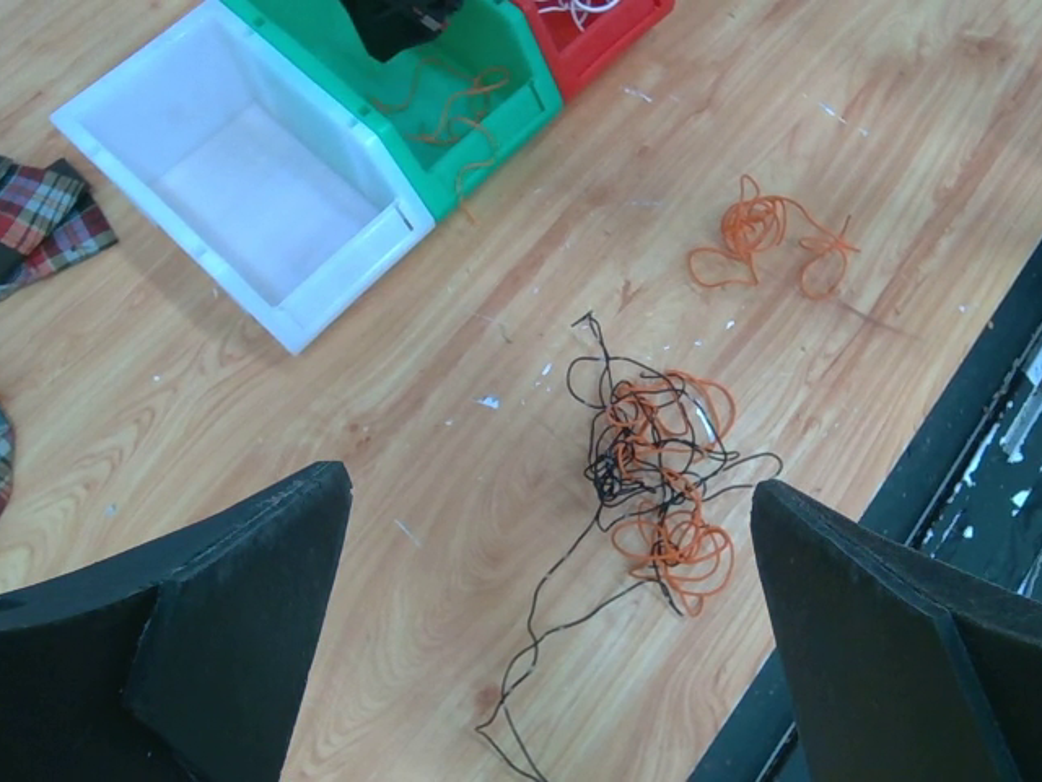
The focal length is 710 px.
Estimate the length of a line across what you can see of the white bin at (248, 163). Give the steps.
Physical size ~ 18.6 cm
Edges: (137, 54), (371, 283)
Size in the image = sqrt((371 - 137)**2 + (283 - 54)**2) = 327 px
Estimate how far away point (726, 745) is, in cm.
40.0
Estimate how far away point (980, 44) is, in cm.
54.0
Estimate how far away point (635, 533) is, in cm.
42.6
